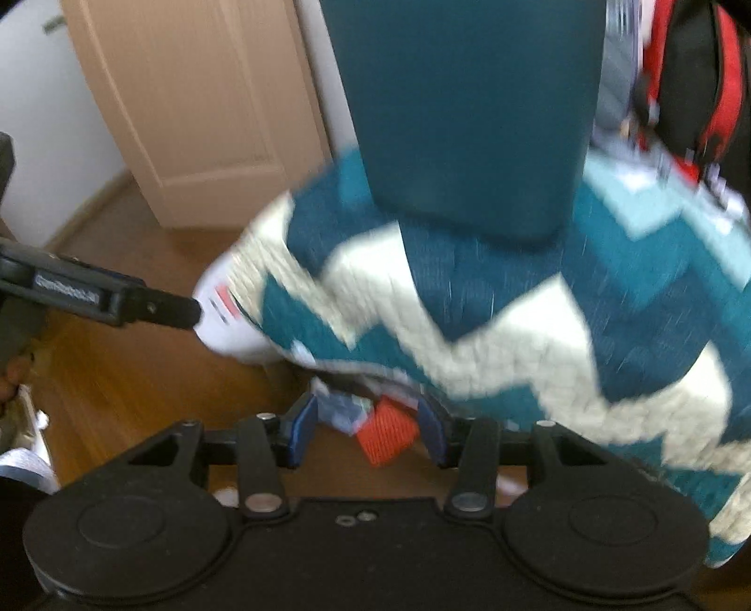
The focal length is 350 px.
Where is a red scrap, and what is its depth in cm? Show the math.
Pixel: (387, 435)
Edges: (372, 413), (401, 452)
Apparent span = sqrt((401 - 372)**2 + (452 - 413)**2) = 49 px
Real span ~ 8.4 cm
Distance from the camera = focal length * real span / apparent span = 350 * 8.4 / 49 = 60.0 cm
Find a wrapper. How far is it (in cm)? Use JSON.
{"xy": [341, 410], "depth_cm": 58.7}
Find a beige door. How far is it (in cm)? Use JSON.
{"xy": [197, 108], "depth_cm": 71.5}
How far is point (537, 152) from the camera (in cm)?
19.8
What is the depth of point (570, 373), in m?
0.238
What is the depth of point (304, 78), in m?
0.612
